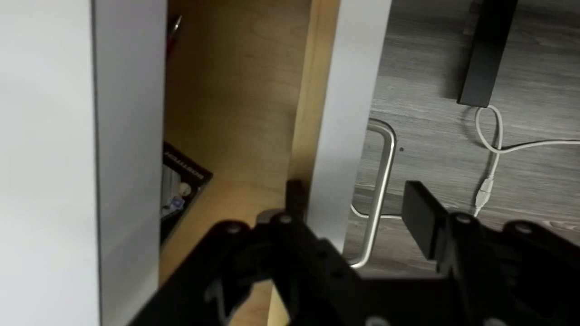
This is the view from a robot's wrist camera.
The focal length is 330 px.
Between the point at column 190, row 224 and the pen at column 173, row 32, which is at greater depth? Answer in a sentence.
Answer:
The farther one is the point at column 190, row 224.
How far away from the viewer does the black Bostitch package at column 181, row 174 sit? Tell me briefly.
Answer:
8.5 inches, roughly.
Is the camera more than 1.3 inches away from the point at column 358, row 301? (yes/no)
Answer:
Yes.
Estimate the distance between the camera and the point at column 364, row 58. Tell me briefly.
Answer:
Close to 4.5 inches.
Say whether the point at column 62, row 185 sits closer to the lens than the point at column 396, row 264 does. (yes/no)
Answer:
Yes.
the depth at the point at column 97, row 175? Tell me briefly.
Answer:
Close to 3.7 inches.
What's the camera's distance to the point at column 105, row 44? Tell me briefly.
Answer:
Roughly 3.5 inches.
